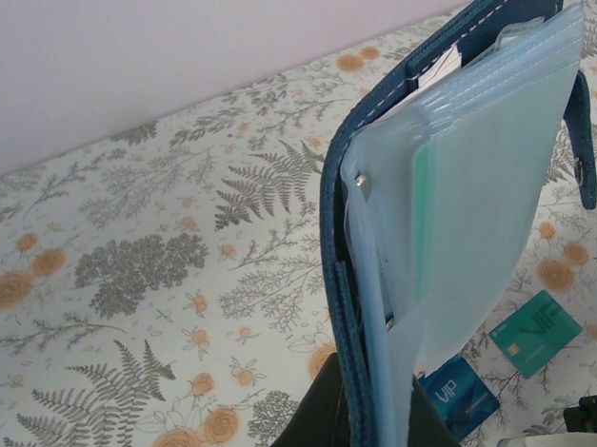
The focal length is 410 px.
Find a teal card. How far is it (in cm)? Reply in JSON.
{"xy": [535, 333], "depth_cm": 40.9}
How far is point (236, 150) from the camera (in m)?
0.509
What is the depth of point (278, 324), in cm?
39.9
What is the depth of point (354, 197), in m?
0.066
